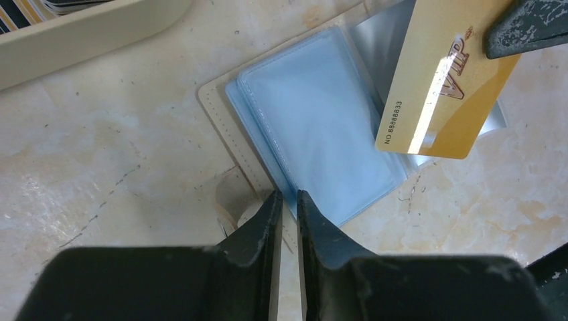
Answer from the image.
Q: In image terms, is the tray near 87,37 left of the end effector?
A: yes
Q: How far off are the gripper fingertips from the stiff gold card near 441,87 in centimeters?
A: I'd put it at 9.4 cm.
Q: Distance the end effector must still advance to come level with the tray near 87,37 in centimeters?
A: About 1.4 cm along the axis.
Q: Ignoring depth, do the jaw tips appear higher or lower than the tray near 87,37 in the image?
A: The jaw tips are lower in the image.
